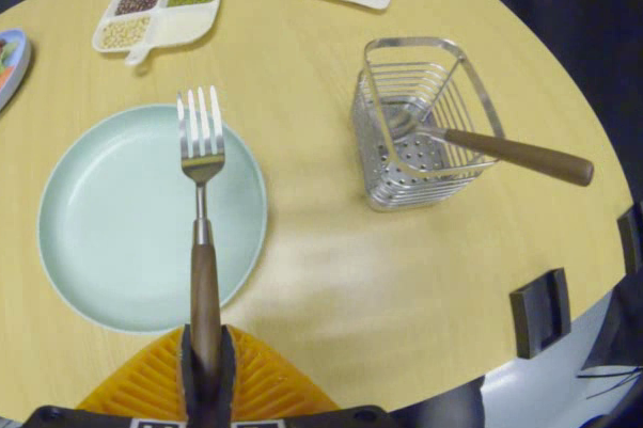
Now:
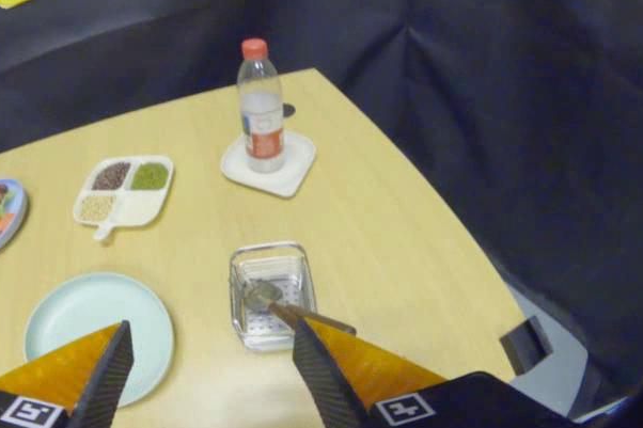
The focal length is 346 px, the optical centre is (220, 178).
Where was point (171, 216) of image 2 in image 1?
[228, 30]
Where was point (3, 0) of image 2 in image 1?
out of view
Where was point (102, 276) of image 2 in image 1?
[140, 112]
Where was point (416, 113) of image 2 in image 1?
out of view
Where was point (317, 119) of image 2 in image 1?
out of view
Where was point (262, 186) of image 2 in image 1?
out of view
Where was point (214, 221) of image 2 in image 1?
[289, 34]
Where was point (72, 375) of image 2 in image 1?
on the gripper
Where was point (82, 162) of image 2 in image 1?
out of view
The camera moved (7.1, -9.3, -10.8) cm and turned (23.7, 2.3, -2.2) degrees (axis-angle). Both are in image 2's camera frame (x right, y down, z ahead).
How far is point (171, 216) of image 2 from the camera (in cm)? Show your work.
Same point in image 1: (228, 30)
Lens distortion: too large to triangulate
Depth ~ 50.6 cm
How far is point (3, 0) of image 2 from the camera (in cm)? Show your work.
Same point in image 1: out of view, so can't triangulate
Depth ~ 58.1 cm
